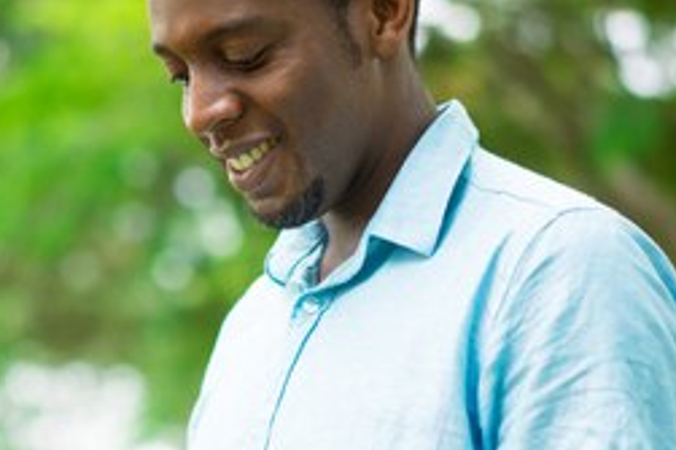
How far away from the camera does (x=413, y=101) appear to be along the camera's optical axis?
2310 millimetres

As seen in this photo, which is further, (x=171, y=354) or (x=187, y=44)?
(x=171, y=354)

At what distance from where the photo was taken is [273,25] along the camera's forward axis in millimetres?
2154

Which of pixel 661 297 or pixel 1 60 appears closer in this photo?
pixel 661 297

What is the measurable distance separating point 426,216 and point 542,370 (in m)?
0.28

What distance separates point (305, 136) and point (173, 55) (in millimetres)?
163

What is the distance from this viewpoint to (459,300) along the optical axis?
2021 mm

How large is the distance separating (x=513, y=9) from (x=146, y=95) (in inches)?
129

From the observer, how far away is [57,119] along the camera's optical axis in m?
16.4

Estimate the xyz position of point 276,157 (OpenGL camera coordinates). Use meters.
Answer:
(-0.06, 0.07, -2.22)

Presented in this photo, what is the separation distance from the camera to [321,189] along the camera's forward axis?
7.33 feet

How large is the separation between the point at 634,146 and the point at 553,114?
1469mm

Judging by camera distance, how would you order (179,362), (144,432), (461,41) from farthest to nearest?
(144,432) > (179,362) > (461,41)

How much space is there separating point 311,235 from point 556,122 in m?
12.4

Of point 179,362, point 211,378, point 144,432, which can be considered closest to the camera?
point 211,378

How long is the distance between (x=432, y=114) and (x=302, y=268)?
0.23 meters

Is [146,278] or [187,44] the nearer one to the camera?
[187,44]

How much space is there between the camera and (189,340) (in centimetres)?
2114

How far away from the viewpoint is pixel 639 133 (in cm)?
1316

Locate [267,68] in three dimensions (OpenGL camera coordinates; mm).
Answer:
(-71, 157, -2173)

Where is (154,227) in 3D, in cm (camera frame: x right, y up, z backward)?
(-171, -2, -2001)

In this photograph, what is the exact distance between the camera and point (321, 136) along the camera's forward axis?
2212 millimetres

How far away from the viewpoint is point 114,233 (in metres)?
21.8
